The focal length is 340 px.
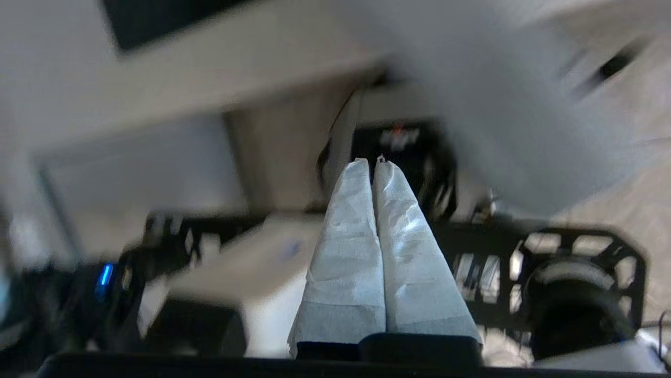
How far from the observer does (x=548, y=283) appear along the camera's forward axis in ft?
1.21

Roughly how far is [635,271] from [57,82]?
0.89 m

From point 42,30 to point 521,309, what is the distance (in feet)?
2.77

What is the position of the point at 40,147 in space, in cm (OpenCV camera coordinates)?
(-59.0, -8.7, 66.9)

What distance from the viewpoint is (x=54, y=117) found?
2.035 ft

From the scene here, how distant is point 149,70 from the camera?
498 millimetres

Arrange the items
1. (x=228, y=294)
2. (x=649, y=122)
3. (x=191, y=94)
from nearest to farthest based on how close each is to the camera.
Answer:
1. (x=228, y=294)
2. (x=191, y=94)
3. (x=649, y=122)

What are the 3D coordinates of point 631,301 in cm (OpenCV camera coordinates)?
(33.1, 12.3, 37.4)

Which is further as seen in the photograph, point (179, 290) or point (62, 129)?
point (62, 129)

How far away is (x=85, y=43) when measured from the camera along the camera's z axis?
528mm

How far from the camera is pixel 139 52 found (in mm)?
493

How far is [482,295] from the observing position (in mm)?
452

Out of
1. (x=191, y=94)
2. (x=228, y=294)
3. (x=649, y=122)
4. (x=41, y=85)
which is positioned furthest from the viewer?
(x=649, y=122)

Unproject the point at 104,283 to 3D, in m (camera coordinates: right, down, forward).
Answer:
(-0.358, 0.142, 0.517)

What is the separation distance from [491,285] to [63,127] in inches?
30.26

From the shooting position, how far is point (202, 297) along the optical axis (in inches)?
13.47

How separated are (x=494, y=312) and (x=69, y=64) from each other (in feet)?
2.50

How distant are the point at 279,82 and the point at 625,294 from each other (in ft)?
1.54

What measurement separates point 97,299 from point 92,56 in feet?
1.24

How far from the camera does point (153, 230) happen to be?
662mm

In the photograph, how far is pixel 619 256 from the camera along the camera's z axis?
36.5cm

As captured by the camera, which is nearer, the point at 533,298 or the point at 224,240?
the point at 533,298

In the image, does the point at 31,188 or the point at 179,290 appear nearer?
the point at 179,290
